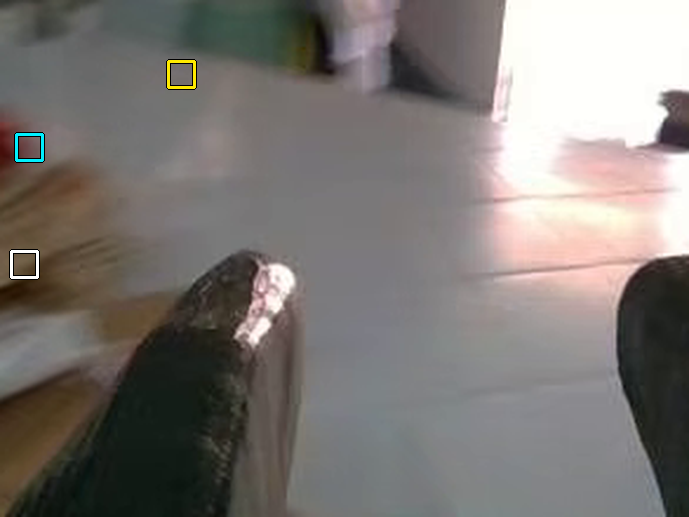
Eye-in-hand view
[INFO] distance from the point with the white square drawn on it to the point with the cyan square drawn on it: 20.6 cm
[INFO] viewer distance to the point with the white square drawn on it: 39.7 cm
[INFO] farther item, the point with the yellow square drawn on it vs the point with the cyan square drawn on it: the point with the yellow square drawn on it
